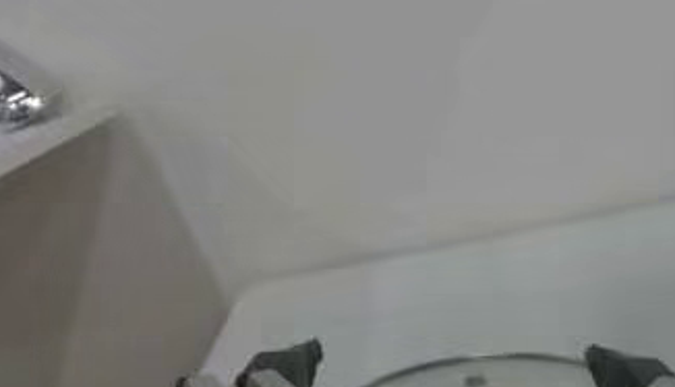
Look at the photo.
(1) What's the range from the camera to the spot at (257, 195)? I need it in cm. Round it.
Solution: About 68 centimetres.
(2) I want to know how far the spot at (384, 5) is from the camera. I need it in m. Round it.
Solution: Close to 0.60 metres.
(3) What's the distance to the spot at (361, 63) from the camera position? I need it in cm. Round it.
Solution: 62 centimetres from the camera.
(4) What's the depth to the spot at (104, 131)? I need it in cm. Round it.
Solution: Looks like 67 centimetres.
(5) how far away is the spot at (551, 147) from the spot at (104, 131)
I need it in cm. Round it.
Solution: About 42 centimetres.
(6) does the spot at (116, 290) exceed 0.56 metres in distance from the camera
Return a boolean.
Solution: True
